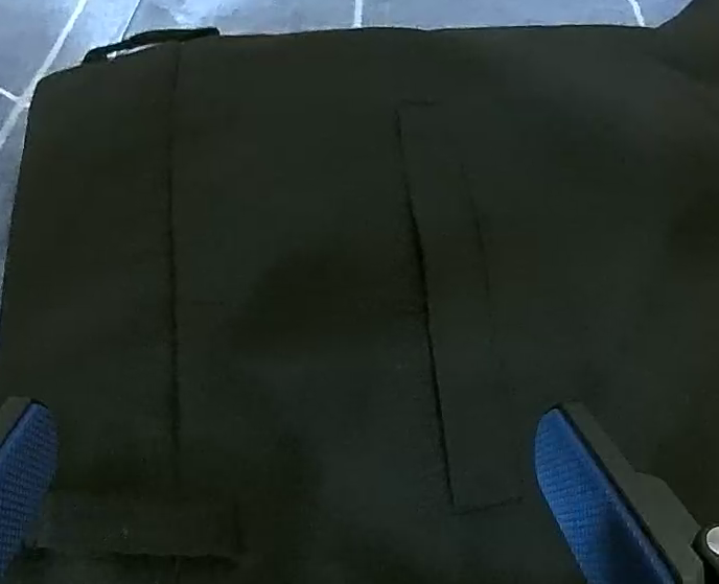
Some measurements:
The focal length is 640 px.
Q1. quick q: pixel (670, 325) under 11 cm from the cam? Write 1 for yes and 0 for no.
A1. 0

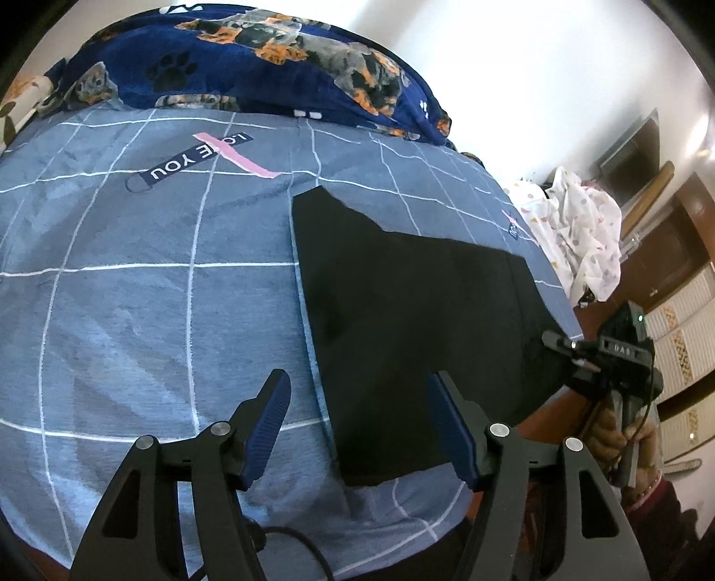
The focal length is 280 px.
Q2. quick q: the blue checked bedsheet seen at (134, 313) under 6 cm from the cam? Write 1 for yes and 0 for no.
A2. 0

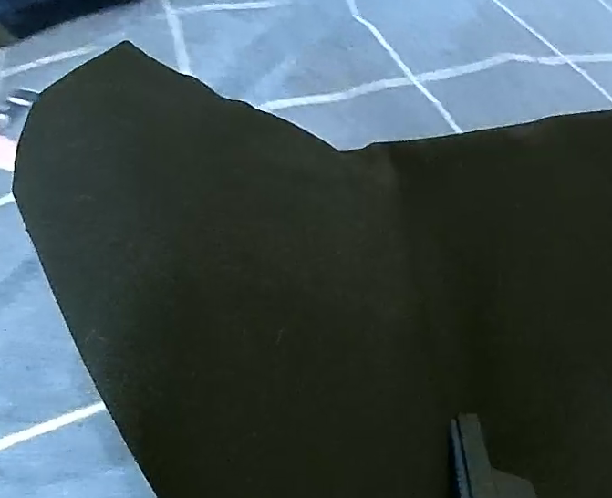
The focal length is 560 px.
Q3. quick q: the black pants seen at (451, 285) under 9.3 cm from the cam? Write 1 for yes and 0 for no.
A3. 0

